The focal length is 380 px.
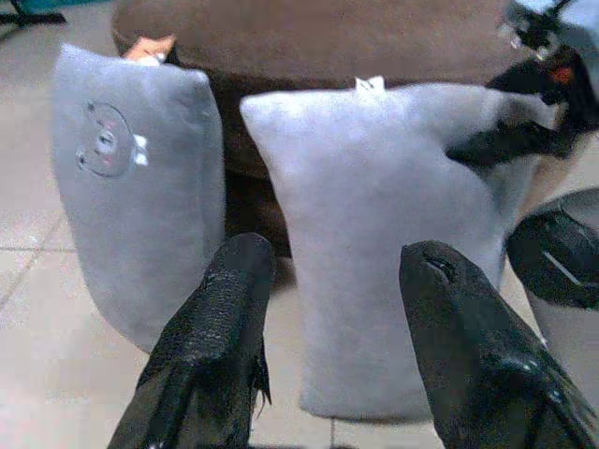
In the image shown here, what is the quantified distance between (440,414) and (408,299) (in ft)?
0.090

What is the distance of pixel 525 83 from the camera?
0.262 metres

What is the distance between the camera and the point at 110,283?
0.454 meters

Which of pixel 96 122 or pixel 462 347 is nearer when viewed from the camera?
pixel 462 347

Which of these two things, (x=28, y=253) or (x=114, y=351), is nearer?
(x=114, y=351)

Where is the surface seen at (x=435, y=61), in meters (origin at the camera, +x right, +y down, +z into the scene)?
(0.124, -0.152, 0.357)

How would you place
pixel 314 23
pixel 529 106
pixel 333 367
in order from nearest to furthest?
1. pixel 529 106
2. pixel 314 23
3. pixel 333 367

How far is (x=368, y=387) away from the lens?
45.0 centimetres

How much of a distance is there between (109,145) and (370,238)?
26.3cm

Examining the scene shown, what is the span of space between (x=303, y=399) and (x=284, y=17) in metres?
0.448

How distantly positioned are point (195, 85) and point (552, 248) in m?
0.341

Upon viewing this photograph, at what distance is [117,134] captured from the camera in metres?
0.358

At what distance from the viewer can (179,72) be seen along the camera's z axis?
344 mm

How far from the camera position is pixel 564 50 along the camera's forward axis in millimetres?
231

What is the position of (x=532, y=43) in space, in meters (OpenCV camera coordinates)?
(0.132, -0.104, 0.220)

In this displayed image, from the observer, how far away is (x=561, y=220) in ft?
1.041

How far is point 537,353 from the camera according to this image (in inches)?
2.39

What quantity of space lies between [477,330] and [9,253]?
0.884 meters

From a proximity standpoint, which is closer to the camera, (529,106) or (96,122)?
(529,106)

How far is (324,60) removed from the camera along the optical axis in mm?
366

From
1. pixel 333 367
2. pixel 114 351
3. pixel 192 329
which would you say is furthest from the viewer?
pixel 114 351

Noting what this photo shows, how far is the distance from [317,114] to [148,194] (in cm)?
18.0

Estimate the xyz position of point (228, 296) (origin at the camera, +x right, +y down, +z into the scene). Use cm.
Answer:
(-1.3, 1.3, 6.8)
